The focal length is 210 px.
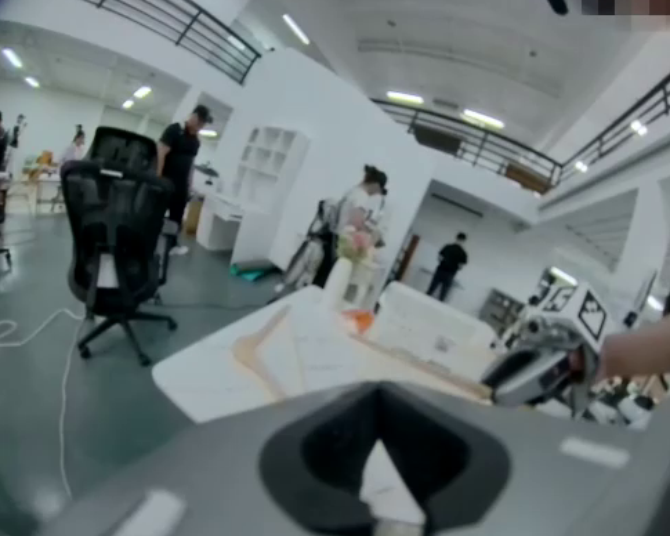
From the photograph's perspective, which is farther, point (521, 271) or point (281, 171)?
point (521, 271)

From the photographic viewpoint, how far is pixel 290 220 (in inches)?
109.96

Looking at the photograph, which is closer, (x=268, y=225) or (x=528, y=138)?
(x=268, y=225)

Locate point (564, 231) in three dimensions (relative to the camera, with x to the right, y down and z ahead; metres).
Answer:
(3.800, -0.707, 2.204)

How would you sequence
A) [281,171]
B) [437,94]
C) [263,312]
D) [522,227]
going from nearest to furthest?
[263,312] < [281,171] < [522,227] < [437,94]

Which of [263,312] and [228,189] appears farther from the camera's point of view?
[228,189]

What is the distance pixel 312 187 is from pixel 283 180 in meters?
0.39

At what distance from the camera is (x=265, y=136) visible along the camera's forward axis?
273.6cm

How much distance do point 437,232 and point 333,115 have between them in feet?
9.76

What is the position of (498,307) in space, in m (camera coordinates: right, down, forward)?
(3.465, 0.834, 3.555)

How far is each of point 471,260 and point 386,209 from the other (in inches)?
108.34

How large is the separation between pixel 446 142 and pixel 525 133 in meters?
3.21

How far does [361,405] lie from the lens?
0.08 m

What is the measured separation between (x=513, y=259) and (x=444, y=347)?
456.4 centimetres

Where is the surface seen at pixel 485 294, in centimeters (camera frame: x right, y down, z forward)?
(316.9, 55.7, 365.7)

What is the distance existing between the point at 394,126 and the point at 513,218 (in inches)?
129.11

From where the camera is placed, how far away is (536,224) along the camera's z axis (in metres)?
2.40

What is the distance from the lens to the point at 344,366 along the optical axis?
51.2 cm

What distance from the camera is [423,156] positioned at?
2.02 meters

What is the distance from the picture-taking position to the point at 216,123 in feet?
11.87

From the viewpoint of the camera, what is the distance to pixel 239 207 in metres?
2.41

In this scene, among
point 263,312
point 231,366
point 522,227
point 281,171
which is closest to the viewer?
point 231,366

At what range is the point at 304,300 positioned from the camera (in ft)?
2.57
